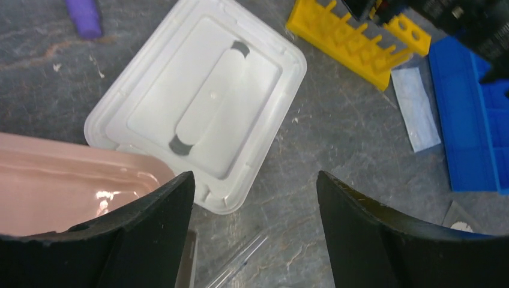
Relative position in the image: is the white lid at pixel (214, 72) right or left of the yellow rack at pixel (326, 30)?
left
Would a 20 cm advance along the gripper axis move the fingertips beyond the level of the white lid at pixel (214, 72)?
no
